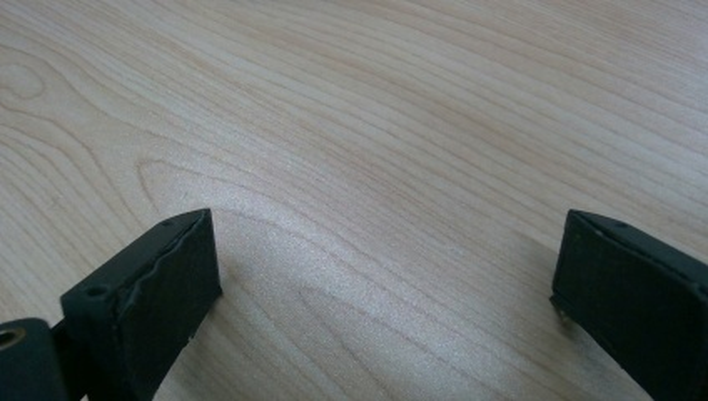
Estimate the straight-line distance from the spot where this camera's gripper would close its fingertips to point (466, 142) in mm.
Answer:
38

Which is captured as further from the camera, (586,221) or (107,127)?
(107,127)

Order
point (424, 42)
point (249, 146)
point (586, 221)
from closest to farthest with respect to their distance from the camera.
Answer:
point (586, 221) → point (249, 146) → point (424, 42)

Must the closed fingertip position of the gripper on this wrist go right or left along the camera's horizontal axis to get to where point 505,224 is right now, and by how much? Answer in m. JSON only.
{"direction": "right", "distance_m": 0.035}

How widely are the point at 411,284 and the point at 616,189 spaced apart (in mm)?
71

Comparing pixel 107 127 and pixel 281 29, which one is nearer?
pixel 107 127

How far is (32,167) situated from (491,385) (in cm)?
14.7

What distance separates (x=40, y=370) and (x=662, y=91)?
0.591 ft

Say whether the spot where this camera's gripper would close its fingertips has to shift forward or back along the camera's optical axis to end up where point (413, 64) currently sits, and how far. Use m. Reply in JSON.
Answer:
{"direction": "forward", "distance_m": 0.022}

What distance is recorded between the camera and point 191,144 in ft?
0.39

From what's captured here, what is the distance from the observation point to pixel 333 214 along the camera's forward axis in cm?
10.6

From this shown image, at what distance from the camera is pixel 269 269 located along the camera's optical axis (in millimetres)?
99

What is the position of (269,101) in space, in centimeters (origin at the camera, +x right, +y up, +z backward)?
(-2.9, 3.4, -12.6)

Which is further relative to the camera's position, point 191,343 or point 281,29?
point 281,29

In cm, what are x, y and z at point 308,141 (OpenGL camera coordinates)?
(-1.5, 1.9, -11.9)

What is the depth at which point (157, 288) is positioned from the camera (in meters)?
0.06

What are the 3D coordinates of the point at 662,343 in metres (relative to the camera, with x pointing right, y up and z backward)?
(0.052, -0.024, -0.061)

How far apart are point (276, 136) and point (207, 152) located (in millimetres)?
22

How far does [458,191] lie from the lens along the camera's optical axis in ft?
0.36

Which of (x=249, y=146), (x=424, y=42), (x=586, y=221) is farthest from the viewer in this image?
(x=424, y=42)

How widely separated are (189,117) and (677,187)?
15.7 centimetres

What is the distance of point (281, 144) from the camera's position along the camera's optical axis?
0.387 feet

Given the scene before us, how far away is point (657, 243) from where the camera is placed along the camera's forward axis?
6.6 centimetres

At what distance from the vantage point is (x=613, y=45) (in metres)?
0.14

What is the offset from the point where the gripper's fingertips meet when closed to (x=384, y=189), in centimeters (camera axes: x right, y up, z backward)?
(0.1, 1.0, 0.2)

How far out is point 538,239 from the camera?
0.336ft
